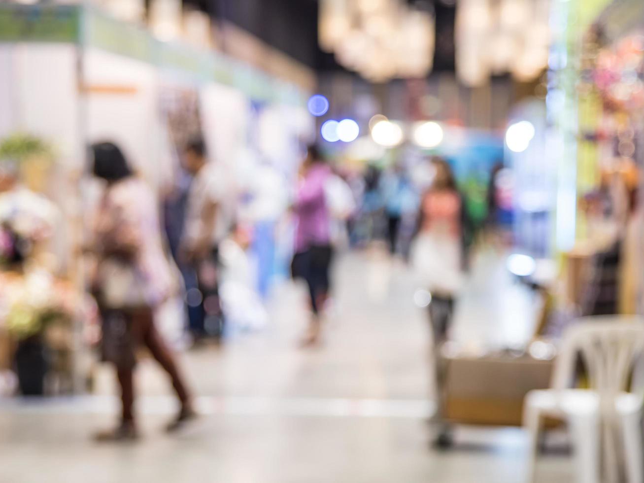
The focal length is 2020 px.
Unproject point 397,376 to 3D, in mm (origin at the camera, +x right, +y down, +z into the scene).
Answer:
(538, 959, 14299)

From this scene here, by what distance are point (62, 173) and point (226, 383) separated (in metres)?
1.80

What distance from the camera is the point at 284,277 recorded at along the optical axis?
26.8 m

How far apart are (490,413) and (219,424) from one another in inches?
83.7

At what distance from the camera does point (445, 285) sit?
13.3 m

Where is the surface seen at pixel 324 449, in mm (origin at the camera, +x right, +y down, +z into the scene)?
(15, 1070, 10388)

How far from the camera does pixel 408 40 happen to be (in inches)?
1065

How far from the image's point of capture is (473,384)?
9895mm

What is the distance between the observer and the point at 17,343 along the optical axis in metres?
12.4

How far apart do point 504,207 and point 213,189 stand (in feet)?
87.1

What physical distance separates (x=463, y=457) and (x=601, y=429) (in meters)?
1.59

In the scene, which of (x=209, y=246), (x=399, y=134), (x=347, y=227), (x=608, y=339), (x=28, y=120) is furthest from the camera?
(x=399, y=134)

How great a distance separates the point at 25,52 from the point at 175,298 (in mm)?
4607

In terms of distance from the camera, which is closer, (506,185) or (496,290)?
(496,290)

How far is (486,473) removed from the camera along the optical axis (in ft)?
31.5

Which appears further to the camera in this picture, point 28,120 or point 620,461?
point 28,120

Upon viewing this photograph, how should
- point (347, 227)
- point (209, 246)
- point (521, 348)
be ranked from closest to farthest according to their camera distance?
1. point (521, 348)
2. point (209, 246)
3. point (347, 227)

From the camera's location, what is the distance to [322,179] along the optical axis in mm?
16456

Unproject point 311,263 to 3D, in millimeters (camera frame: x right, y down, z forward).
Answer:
(-86, 187, 16800)

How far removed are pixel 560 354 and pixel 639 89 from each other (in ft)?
4.80

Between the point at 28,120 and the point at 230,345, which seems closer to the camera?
the point at 28,120

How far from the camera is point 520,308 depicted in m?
22.0

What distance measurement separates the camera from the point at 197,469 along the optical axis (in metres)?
9.68
